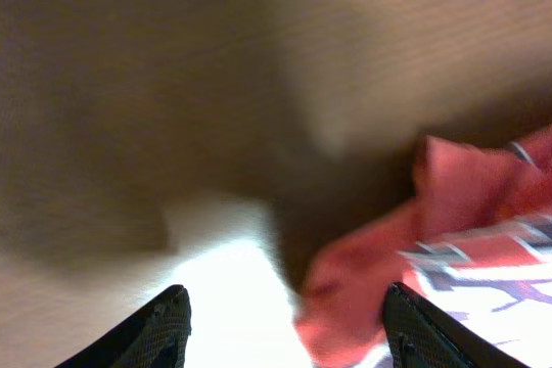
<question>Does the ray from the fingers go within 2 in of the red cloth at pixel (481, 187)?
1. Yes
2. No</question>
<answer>2. No</answer>
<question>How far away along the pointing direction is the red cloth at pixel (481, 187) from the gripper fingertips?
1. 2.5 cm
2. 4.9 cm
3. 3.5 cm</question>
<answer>3. 3.5 cm</answer>
